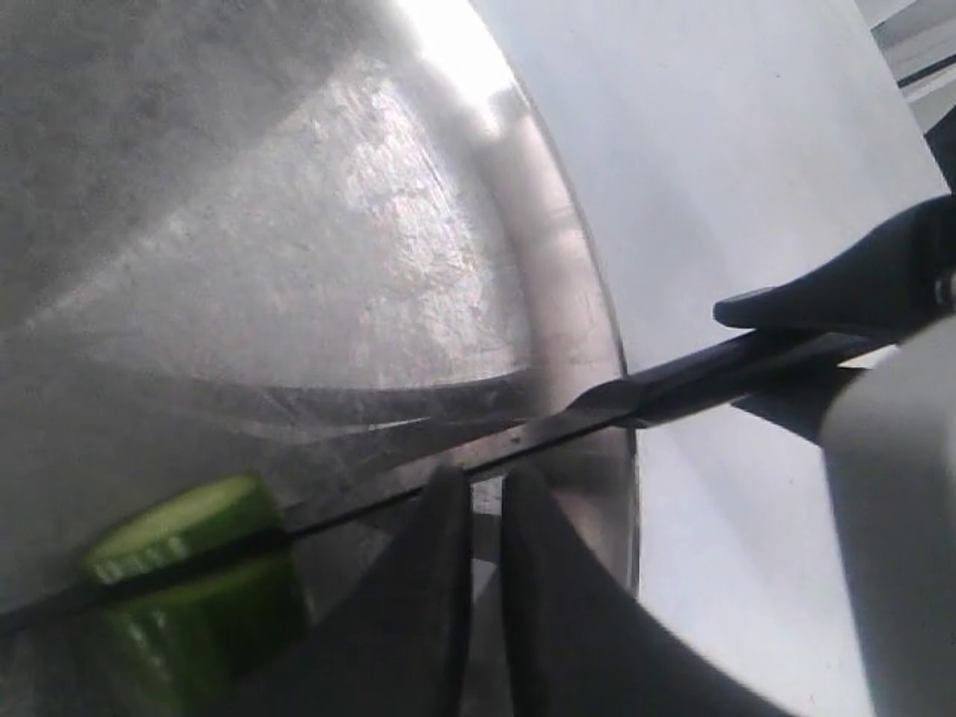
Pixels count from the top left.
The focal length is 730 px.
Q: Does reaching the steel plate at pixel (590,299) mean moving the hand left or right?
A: It's right for the steel plate at pixel (590,299).
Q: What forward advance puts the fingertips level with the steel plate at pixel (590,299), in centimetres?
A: 8.7 cm more.
